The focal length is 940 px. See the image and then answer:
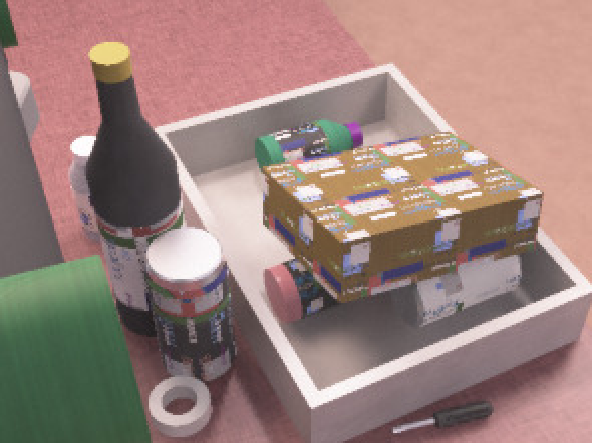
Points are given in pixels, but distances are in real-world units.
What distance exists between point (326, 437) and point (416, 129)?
0.417 metres

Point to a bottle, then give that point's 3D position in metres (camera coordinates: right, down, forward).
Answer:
(308, 143), at (0.016, -0.086, 1.051)

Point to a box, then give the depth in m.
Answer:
(398,213), 0.831 m

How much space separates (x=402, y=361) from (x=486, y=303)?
17.8 cm

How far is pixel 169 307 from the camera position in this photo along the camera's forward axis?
2.654 feet

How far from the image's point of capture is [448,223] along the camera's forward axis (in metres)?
0.831

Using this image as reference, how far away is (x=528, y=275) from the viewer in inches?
37.30

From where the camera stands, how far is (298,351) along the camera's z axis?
908 millimetres

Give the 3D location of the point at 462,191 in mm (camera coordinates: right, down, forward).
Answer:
(158, -28, 870)

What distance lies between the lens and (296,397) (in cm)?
81.2

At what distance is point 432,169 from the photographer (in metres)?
0.911

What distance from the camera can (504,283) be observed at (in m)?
0.916

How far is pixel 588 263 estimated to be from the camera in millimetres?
2073

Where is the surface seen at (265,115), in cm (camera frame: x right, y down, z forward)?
(-3.0, -11.9, 107.5)
